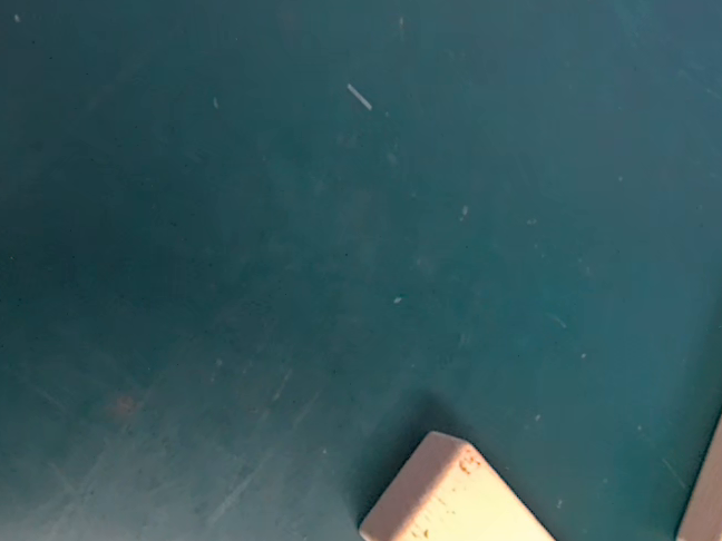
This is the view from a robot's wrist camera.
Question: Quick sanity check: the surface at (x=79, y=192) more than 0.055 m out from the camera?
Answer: yes

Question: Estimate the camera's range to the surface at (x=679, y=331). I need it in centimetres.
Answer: The surface at (x=679, y=331) sits about 20.6 cm away.

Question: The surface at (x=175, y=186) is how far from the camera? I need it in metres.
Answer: Somewhere near 0.140 m.

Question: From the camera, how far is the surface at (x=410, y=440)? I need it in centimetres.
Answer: It's about 16.8 cm away.

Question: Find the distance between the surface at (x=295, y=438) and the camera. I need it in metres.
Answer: That's 0.155 m.

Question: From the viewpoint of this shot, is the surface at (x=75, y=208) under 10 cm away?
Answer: no

